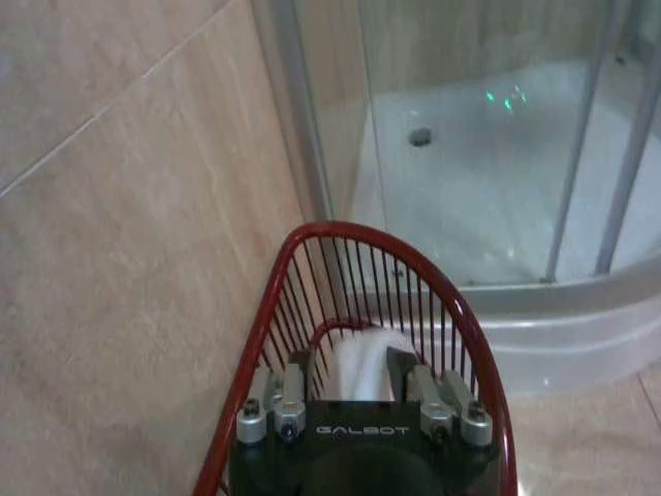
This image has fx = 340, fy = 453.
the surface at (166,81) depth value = 10in
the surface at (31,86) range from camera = 7in
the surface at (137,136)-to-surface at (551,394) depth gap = 17in
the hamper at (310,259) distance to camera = 17in
